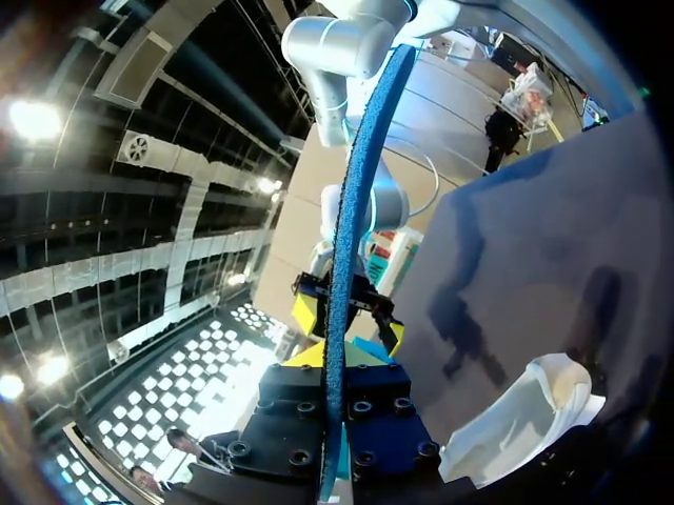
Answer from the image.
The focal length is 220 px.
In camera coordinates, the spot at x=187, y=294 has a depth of 6169 millimetres.
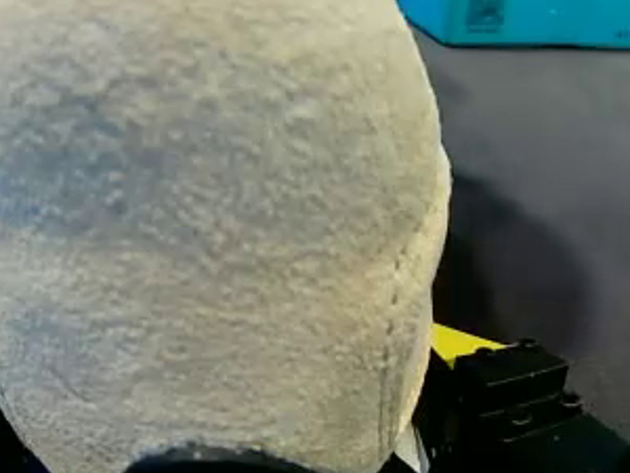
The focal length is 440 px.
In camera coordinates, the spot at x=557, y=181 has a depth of 203 millimetres.
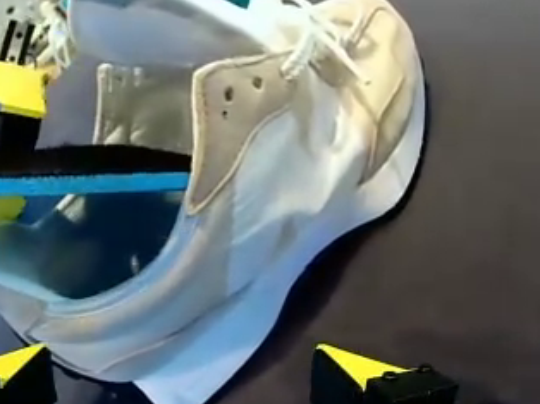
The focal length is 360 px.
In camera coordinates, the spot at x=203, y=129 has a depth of 111 millimetres.
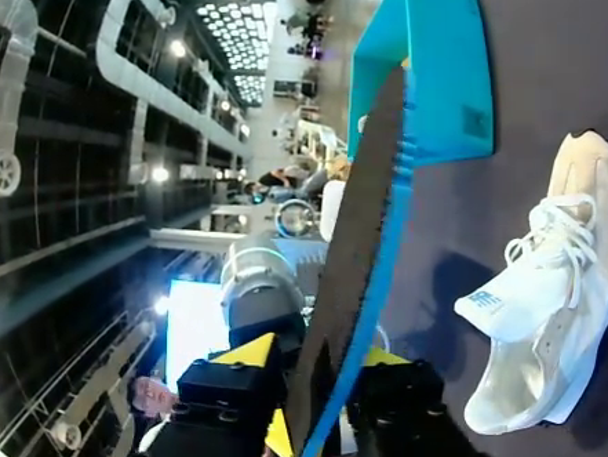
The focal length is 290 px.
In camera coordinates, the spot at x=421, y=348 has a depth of 519 millimetres.
